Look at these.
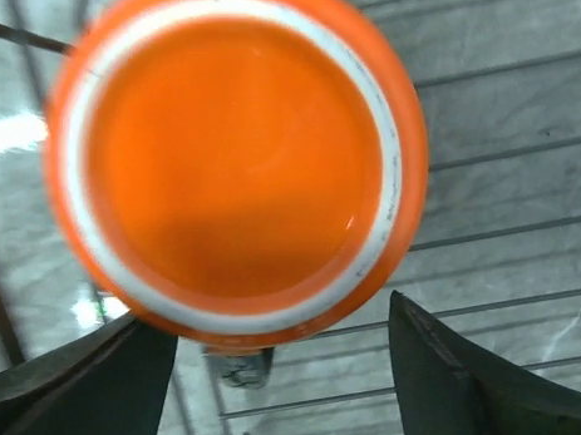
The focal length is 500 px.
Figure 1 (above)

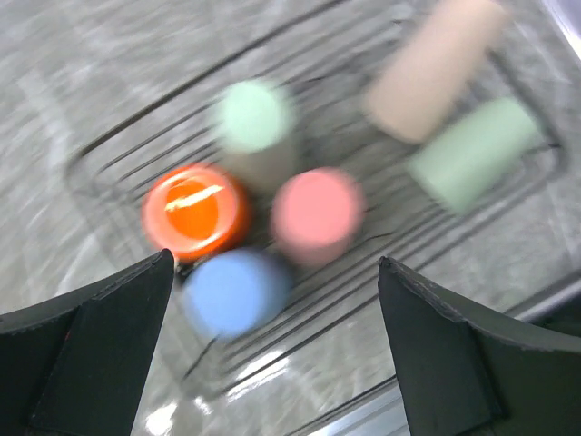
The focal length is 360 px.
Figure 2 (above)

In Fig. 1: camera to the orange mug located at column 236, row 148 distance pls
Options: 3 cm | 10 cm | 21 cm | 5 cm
10 cm
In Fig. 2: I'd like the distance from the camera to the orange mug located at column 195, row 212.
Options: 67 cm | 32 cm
32 cm
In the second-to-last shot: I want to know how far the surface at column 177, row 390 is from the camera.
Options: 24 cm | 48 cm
24 cm
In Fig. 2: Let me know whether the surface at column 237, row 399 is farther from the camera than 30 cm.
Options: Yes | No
Yes
